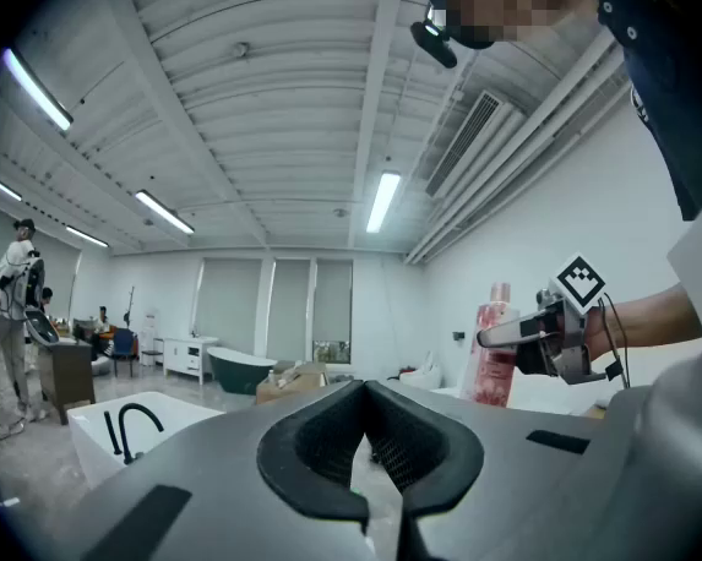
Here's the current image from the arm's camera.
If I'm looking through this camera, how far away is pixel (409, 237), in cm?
350.7 centimeters
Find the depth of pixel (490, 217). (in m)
1.925 meters
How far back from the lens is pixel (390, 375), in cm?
324.3 centimeters
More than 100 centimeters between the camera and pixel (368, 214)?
Yes
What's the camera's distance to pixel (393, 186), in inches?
71.4 inches
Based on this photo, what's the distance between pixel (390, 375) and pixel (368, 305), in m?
1.436 meters
